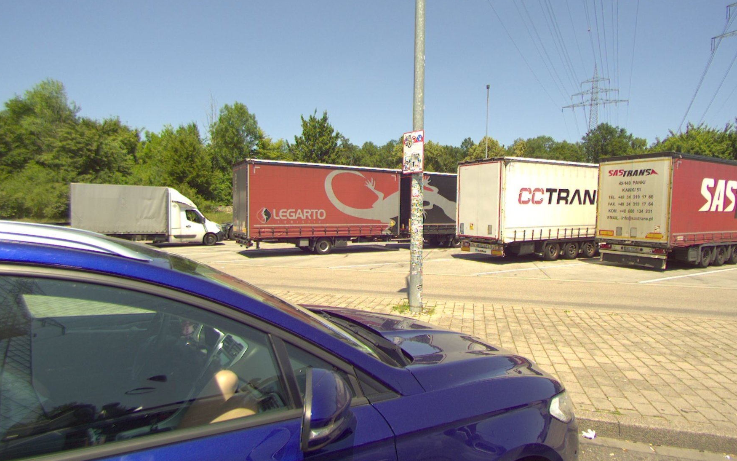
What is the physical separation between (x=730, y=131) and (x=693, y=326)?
43.4 m

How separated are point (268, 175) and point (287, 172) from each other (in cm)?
86

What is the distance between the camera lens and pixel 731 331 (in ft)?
18.4

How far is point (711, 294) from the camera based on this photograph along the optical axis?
31.5 feet

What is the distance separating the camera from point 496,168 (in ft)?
51.6

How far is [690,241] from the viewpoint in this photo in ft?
51.7

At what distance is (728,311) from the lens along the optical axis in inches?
295

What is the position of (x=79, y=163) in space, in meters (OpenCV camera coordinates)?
(-25.04, -5.57, 35.56)

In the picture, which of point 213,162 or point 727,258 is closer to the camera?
point 727,258

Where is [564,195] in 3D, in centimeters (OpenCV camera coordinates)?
(840, -142, 1787)

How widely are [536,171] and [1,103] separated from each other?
62.7 meters

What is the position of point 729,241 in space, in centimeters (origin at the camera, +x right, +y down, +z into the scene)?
(1481, 42, 1725)

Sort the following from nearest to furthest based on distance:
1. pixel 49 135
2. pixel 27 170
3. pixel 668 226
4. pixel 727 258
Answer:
pixel 668 226 < pixel 727 258 < pixel 27 170 < pixel 49 135

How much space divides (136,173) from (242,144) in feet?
32.0

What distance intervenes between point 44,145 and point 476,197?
4570 centimetres

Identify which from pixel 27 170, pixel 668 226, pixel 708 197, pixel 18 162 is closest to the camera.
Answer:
pixel 668 226

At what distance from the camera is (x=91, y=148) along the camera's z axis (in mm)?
35793

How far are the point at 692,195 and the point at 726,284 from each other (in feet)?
15.8

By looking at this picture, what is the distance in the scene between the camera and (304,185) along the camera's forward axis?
60.9ft

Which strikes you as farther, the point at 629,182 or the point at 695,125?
the point at 695,125

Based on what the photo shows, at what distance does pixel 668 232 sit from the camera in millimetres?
14601

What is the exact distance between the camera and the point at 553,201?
17.4m

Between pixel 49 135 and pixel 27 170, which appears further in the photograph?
pixel 49 135
